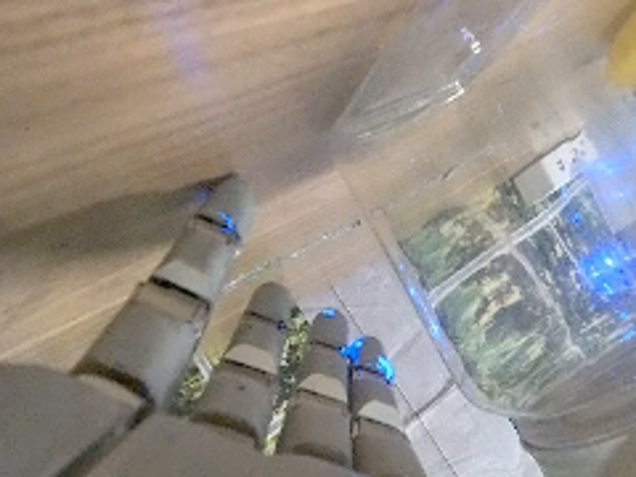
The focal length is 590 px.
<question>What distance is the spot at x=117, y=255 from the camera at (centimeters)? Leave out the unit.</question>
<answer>20.3</answer>
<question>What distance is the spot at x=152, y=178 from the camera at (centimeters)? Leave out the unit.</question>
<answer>16.1</answer>
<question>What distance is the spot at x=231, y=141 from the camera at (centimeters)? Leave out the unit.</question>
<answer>16.9</answer>
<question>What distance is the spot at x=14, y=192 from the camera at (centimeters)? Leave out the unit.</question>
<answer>13.0</answer>
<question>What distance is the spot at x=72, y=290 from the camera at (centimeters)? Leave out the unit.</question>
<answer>20.8</answer>
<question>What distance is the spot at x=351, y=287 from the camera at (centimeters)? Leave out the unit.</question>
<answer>67.3</answer>
